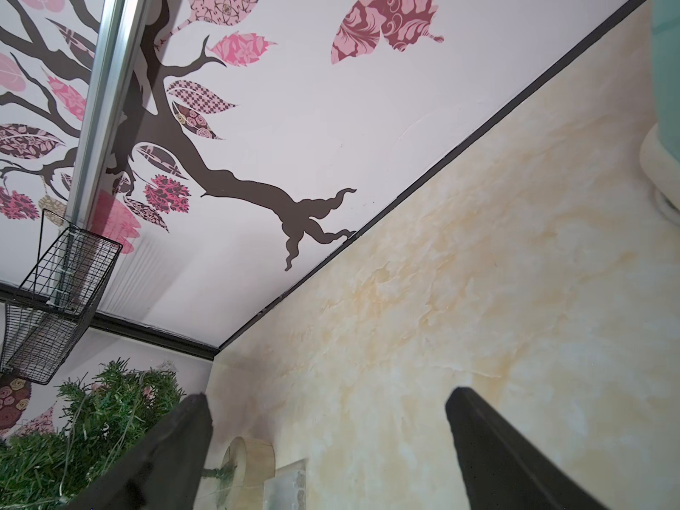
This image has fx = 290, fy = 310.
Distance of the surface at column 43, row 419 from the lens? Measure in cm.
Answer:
62.7 cm
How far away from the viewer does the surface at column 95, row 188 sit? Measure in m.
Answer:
0.462 m
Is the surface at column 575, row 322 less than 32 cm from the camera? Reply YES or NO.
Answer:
YES
